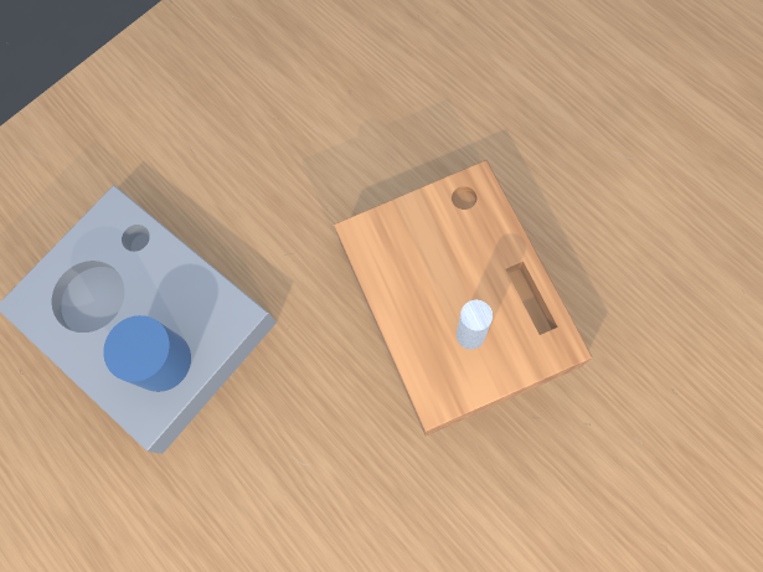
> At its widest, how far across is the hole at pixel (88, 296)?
32 millimetres
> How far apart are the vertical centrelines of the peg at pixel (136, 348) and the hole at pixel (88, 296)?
44 millimetres
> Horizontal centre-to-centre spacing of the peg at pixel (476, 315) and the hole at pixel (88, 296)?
161 millimetres
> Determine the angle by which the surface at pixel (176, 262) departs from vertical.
90 deg
